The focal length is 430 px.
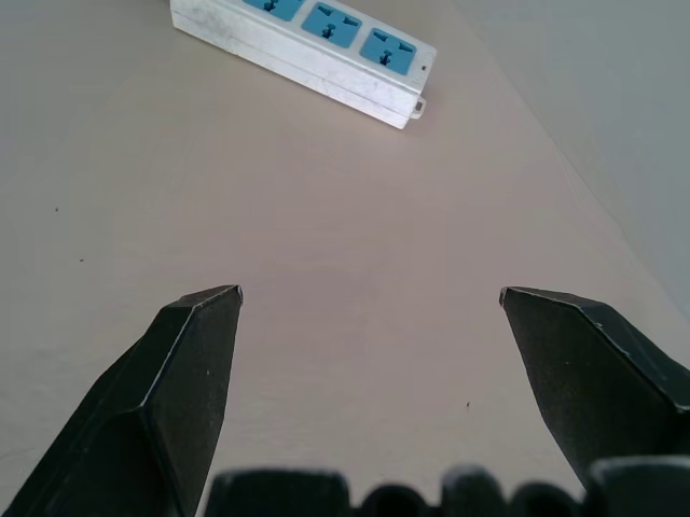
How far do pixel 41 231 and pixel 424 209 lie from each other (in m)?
0.214

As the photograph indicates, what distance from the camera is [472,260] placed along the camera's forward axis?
0.270 m

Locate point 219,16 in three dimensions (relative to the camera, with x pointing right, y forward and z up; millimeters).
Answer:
(-78, 274, 155)

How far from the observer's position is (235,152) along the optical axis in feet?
0.849

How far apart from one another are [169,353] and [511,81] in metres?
0.378

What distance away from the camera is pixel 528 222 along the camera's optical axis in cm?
29.6

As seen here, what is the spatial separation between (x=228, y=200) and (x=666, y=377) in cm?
21.9

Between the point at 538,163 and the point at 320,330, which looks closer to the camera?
the point at 320,330

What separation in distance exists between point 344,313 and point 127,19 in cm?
24.2

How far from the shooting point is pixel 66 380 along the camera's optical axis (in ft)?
0.612

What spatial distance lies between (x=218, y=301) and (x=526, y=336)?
0.221ft

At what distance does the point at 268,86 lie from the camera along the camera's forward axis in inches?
11.43

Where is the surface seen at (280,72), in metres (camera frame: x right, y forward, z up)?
(-0.041, 0.293, 0.127)

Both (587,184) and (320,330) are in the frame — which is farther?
(587,184)

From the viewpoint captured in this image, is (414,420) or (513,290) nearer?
(513,290)

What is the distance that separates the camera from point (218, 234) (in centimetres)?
23.3

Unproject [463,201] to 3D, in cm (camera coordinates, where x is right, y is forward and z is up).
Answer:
(8.3, 28.9, 3.7)

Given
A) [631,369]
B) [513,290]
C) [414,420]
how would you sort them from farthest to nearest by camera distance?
[414,420] > [513,290] > [631,369]

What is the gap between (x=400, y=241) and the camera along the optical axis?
26.2 centimetres

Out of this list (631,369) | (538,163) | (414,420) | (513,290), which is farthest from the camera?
(538,163)

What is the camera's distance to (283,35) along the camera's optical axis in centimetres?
27.2

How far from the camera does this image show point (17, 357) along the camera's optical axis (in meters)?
0.186

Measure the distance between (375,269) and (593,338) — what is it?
0.179 m
